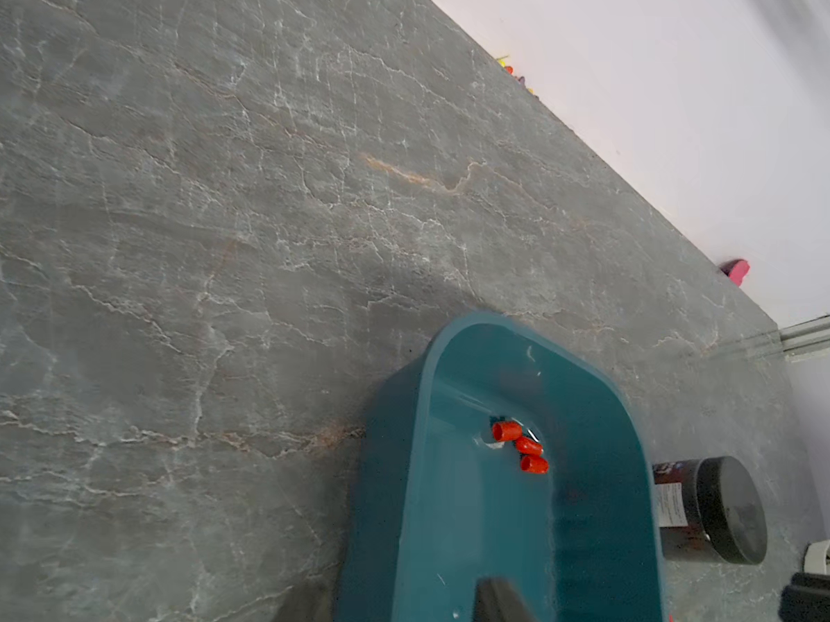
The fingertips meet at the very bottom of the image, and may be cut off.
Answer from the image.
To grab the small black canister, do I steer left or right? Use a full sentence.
With respect to the fingers, the small black canister is located on the right.
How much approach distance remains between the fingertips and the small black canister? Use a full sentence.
The axial distance from the jaws to the small black canister is 181 mm.
